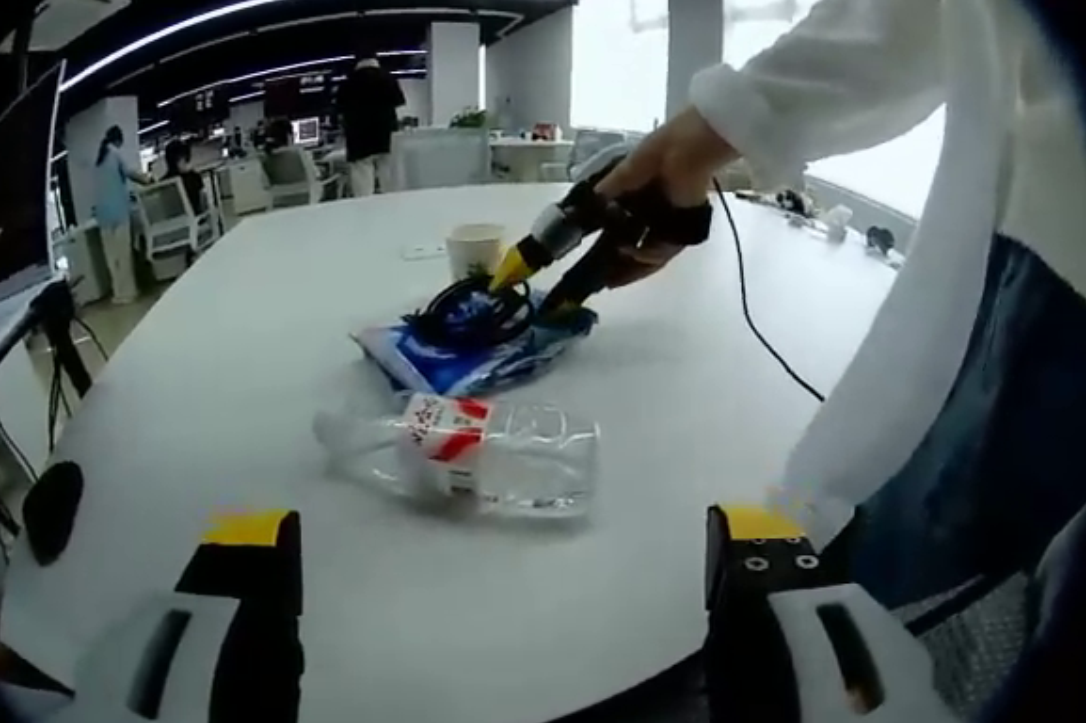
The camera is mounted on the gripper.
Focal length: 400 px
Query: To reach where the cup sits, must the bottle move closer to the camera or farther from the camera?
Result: farther
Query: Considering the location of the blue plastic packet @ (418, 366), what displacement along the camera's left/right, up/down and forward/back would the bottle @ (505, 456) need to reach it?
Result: left by 2.5 in; up by 1.6 in; forward by 3.5 in
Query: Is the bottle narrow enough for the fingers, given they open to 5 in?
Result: yes
